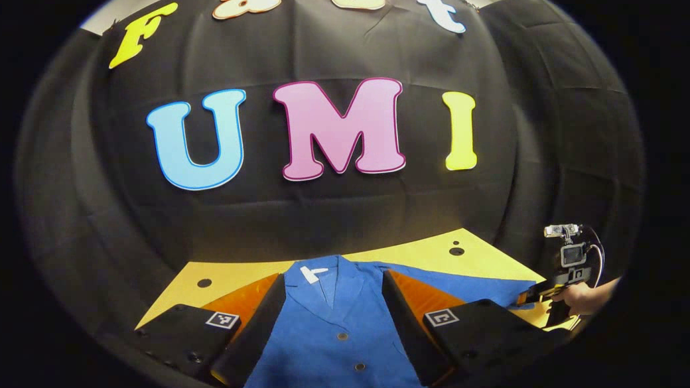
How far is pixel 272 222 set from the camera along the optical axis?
60.6cm

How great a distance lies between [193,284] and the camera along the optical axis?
1.637ft

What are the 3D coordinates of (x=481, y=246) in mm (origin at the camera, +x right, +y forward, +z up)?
(483, 617, -215)

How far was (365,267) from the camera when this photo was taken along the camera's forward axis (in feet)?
1.92

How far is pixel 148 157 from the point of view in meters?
0.44

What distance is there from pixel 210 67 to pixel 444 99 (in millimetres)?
703

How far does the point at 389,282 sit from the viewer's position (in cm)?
13.7

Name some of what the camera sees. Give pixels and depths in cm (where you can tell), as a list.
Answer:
- blue ribbed-knit jacket (338, 345)
- little white tag (310, 274): 57.2 cm
- yellow wooden table (225, 274): 58.0 cm

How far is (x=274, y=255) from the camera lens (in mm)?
655

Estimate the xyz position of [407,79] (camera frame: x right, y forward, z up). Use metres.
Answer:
(0.187, 0.507, 0.369)

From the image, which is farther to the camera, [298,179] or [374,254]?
[374,254]

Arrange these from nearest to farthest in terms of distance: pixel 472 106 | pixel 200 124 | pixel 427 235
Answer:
pixel 200 124, pixel 472 106, pixel 427 235

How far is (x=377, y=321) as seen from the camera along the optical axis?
0.34m

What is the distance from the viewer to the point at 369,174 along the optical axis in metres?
0.59

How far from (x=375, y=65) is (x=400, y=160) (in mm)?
317

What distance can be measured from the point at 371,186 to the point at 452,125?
1.118 ft

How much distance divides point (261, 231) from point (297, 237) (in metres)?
0.11

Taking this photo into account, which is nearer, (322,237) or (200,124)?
(200,124)
